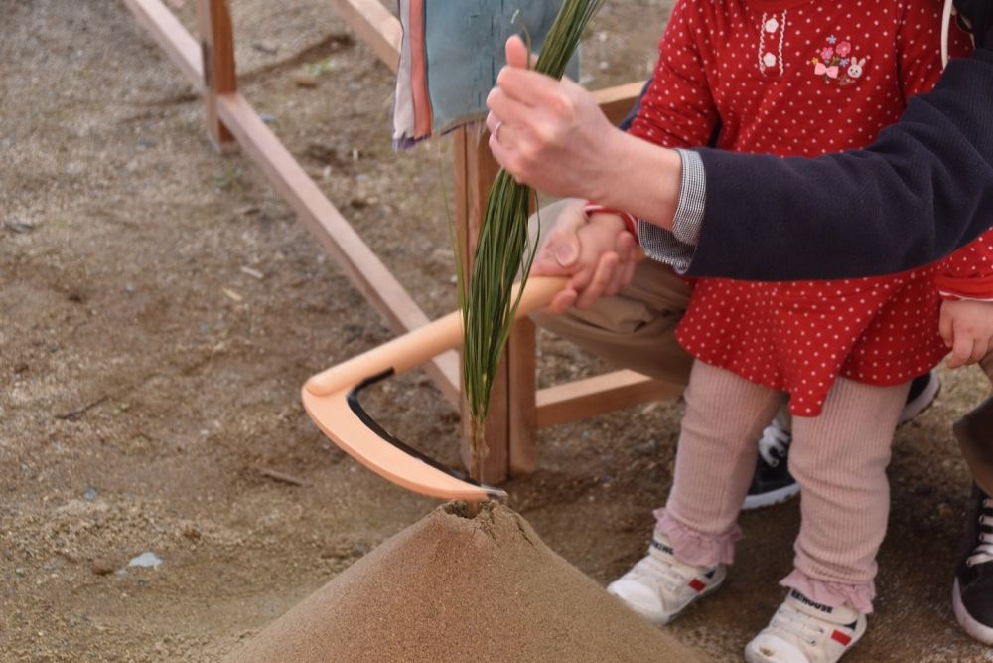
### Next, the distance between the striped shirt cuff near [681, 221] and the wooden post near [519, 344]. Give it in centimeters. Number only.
55

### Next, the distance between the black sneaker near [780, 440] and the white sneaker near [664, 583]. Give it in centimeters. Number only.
30

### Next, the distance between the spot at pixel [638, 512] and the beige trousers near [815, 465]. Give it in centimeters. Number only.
33

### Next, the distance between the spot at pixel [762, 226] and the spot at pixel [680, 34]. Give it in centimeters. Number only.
34

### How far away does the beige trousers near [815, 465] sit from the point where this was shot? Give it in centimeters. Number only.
193

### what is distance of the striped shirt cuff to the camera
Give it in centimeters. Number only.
164

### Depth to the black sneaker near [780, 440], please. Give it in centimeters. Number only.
226

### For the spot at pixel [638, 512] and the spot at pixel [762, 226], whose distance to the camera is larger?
spot at pixel [638, 512]

